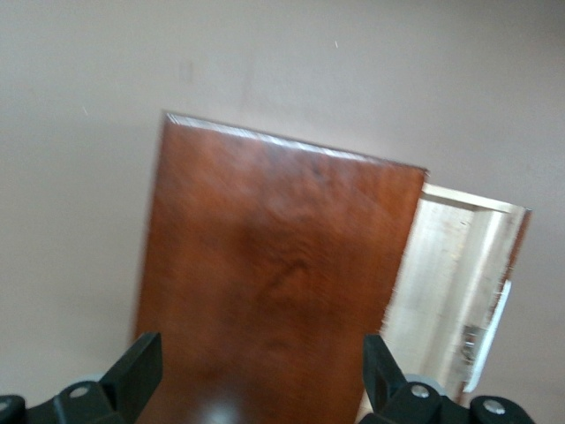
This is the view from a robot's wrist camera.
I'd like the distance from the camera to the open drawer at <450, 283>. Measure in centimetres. Approx. 43.2 cm.
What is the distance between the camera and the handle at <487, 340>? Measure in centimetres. Approx. 38.5 cm.
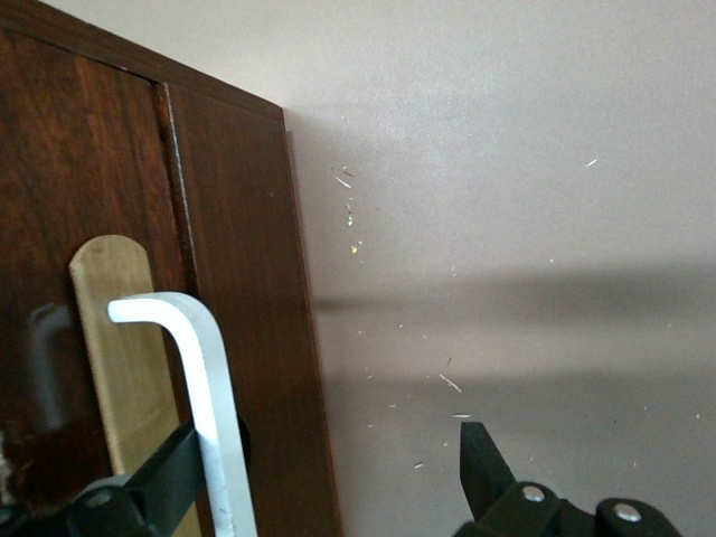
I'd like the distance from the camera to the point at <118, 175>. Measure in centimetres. Approx. 14.8 cm.
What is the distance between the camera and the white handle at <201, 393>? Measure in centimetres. Approx. 13.5 cm.
